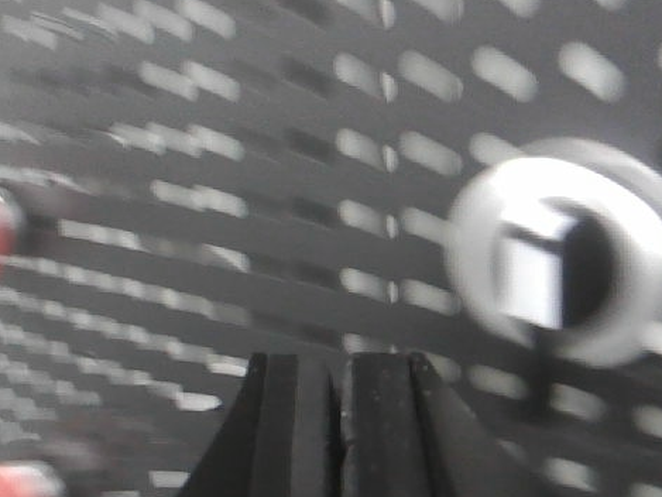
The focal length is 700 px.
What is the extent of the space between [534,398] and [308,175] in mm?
76

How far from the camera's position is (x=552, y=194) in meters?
0.14

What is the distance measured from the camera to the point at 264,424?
8.8 centimetres

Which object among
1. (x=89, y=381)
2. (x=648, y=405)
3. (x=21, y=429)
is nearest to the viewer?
(x=648, y=405)

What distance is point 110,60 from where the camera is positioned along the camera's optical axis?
20.9 centimetres

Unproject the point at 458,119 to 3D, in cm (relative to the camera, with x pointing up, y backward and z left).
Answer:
(2.8, -15.1, -2.8)

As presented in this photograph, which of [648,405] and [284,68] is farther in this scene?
[284,68]

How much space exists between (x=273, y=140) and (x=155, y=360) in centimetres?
9.4

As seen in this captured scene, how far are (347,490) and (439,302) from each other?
95 millimetres

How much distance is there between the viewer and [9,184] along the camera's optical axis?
261 mm

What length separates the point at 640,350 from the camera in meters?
0.14

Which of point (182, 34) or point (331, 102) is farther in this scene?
point (182, 34)

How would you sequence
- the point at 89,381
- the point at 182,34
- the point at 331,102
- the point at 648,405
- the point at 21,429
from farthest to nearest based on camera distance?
the point at 21,429 > the point at 89,381 > the point at 182,34 > the point at 331,102 > the point at 648,405

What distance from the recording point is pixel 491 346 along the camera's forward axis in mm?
163

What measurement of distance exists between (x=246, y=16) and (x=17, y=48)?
4.13 inches

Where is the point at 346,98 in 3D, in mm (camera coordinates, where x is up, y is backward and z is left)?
(36, -166, -4)

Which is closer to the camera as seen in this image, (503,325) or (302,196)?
(503,325)

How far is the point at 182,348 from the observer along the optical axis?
226 millimetres

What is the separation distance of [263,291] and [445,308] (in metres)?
0.06

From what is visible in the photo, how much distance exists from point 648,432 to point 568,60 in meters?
0.08

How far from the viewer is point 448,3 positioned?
14.4cm

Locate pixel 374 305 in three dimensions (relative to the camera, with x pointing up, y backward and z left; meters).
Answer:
(-0.015, -0.179, -0.011)

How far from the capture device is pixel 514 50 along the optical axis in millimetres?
139
